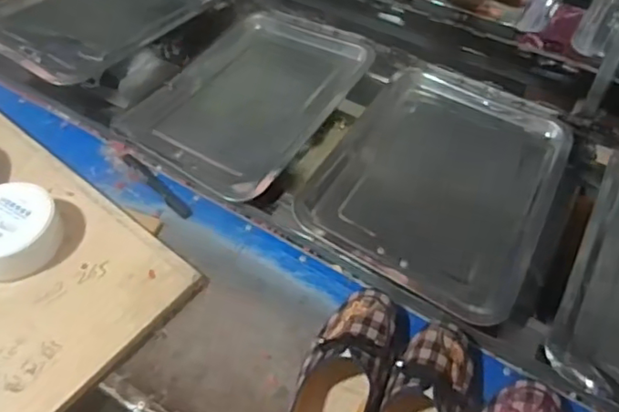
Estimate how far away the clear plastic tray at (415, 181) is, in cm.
75.5
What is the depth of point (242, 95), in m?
0.848
